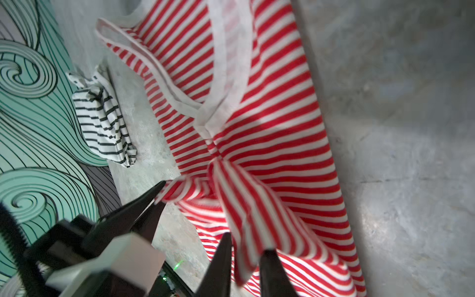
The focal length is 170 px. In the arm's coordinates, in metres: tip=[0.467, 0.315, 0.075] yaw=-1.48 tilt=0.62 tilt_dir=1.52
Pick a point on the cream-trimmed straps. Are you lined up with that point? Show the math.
Cream-trimmed straps: pixel (225, 64)
Spot straight below the gripper: (277, 194)
Error right in the image ≈ -0.051 m
Error up in the image ≈ 0.090 m
Image right, in the arm's axes = (cos(yaw), sin(yaw)) = (cos(-1.48), sin(-1.48)) = (0.091, -0.996)
Image up, in the arm's axes = (-sin(yaw), cos(yaw)) = (0.996, 0.091)
Move = error right × image right + error up × image up = -0.051 × (0.091, -0.996) + 0.090 × (0.996, 0.091) = (0.085, 0.059) m
New position = tip + move = (0.467, 0.315) + (0.085, 0.059) = (0.552, 0.374) m
Distance to move = √(0.085² + 0.059²) = 0.103 m
Lined up (within 0.02 m)? 0.103 ≥ 0.02, so no
